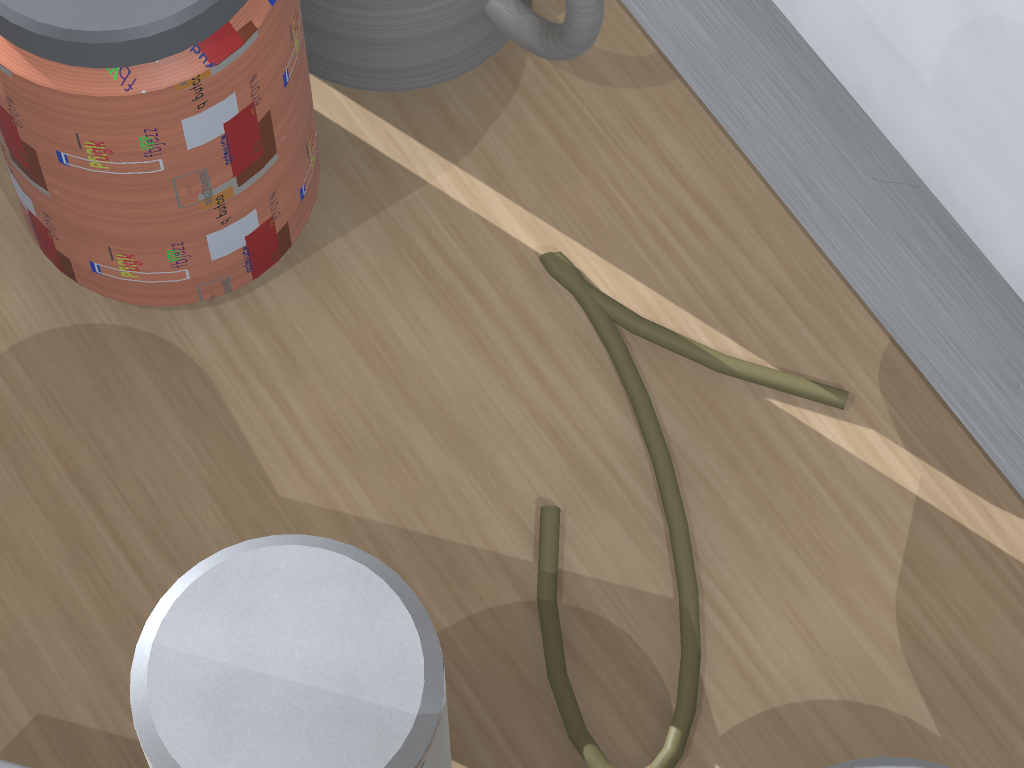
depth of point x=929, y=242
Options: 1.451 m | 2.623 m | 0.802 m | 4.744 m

1.451 m

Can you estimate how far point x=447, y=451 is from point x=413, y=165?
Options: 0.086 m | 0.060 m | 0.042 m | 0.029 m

0.086 m

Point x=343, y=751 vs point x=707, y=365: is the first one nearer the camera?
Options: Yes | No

Yes

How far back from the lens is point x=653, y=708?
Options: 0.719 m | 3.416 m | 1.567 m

0.719 m

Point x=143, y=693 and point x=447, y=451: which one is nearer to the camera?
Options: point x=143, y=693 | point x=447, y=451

point x=143, y=693

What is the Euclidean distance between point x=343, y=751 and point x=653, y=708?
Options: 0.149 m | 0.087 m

0.149 m

